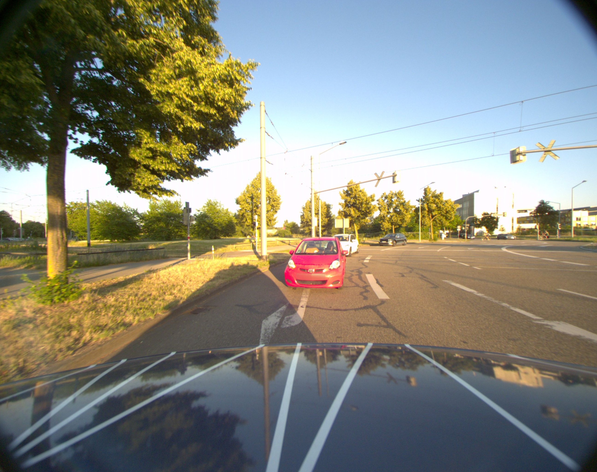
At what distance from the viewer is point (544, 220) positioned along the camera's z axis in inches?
2465

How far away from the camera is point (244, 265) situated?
10701 mm

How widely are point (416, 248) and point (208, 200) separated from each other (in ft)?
147

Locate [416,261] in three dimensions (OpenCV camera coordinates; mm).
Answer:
(6437, 1299, 11544)

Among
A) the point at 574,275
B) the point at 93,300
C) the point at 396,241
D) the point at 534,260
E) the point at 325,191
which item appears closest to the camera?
the point at 93,300

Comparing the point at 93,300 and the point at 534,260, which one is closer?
the point at 93,300

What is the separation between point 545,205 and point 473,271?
82.2 metres

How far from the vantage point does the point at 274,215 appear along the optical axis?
27.5 metres

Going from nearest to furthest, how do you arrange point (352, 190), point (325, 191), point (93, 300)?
point (93, 300) → point (325, 191) → point (352, 190)

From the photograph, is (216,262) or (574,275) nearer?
(574,275)

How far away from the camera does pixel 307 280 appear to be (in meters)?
5.53

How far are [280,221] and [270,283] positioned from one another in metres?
21.1

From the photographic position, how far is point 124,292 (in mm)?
6067

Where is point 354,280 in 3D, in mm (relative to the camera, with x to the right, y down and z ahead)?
(1917, 1476, 7394)

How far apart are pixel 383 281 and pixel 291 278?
10.9 feet

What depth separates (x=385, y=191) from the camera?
3742 cm

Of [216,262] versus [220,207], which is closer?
[216,262]

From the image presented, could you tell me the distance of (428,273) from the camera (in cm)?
840

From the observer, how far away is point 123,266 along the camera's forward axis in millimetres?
11702

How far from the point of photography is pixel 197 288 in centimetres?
625

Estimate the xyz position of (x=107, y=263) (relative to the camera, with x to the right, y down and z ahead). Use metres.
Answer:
(-10.44, 1.34, 11.41)

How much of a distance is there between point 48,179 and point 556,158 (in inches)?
834

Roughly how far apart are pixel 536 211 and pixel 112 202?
10808 centimetres
